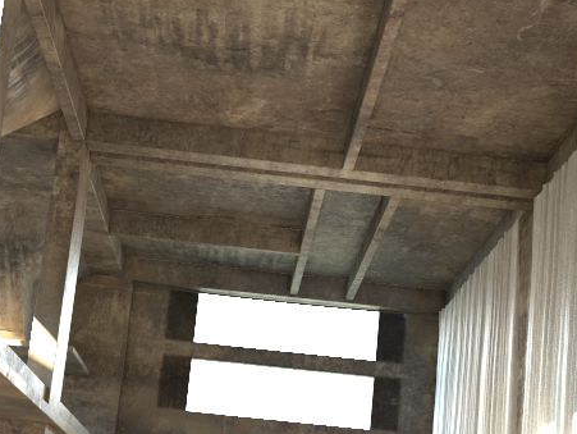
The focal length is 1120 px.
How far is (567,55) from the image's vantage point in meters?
16.5

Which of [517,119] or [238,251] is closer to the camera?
[517,119]

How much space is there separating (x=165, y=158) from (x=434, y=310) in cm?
1091

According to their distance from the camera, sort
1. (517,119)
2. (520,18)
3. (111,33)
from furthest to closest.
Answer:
(517,119), (111,33), (520,18)

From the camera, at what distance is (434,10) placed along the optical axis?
15.7 metres

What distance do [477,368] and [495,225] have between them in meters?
3.08

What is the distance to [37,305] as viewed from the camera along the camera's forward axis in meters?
18.9

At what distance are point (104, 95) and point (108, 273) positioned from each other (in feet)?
32.1

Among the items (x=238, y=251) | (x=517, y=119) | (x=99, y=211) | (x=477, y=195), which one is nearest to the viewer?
(x=517, y=119)

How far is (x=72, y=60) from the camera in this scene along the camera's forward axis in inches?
711

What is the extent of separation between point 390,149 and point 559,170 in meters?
3.07

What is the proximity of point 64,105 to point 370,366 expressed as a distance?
42.2 ft

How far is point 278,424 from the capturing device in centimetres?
2797

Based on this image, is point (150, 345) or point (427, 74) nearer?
point (427, 74)

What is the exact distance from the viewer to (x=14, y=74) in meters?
17.7

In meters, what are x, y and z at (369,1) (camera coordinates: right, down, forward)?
(1.08, -2.85, 15.60)

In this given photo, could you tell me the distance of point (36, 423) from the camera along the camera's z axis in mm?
18334

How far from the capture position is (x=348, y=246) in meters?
26.1

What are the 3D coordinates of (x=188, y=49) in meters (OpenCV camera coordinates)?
(-1.51, -2.49, 17.43)

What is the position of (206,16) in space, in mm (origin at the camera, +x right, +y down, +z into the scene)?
(-1160, -2803, 16394)

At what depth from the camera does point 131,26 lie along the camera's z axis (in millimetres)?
16905

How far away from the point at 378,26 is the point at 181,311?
1417 cm

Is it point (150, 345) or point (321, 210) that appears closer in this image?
point (321, 210)
